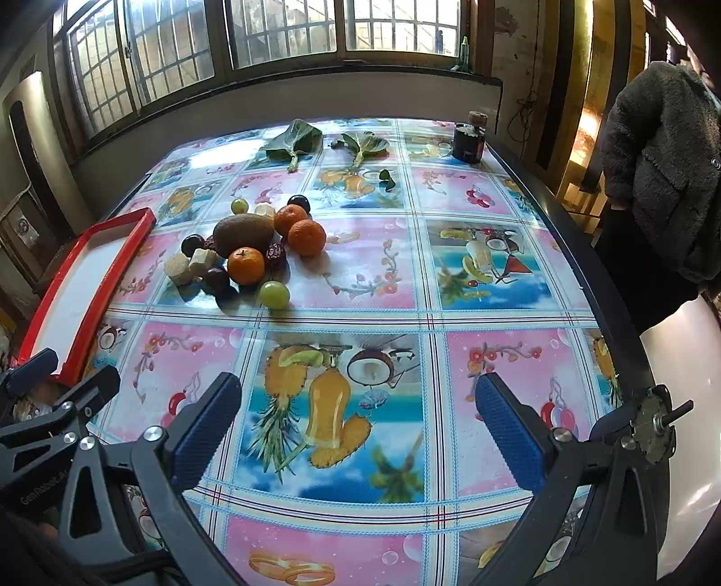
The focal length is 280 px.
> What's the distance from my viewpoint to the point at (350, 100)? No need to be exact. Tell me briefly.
105 centimeters or so.
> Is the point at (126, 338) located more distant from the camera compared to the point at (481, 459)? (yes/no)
Yes.
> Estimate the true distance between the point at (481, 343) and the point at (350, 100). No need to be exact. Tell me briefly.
Straight line: 128 centimeters.
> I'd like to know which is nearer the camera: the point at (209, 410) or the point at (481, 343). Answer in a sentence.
That's the point at (209, 410).
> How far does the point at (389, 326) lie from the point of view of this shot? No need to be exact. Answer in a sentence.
I'd say 22 centimeters.
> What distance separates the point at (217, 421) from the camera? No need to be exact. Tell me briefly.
Around 8 centimeters.
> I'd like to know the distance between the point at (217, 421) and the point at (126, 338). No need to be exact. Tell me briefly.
Around 24 centimeters, point to point.
